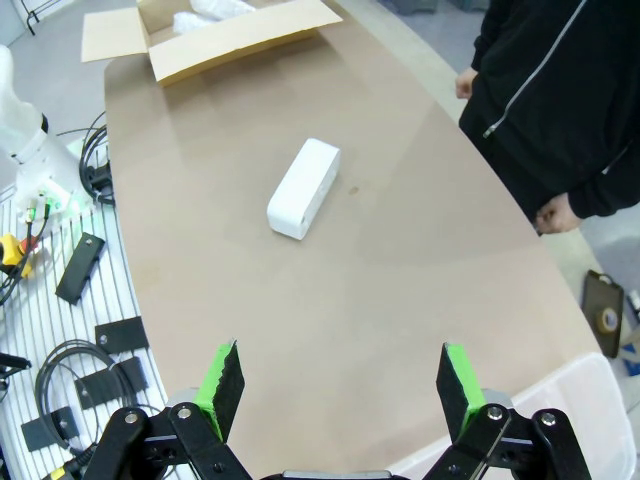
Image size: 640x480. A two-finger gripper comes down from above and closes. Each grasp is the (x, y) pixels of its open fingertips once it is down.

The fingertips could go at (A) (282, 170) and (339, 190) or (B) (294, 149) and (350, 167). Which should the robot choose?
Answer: A

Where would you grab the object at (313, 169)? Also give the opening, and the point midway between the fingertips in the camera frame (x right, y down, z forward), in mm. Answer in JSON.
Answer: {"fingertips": [[275, 185], [328, 206]], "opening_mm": 80, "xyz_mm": [-25, -70, 490]}

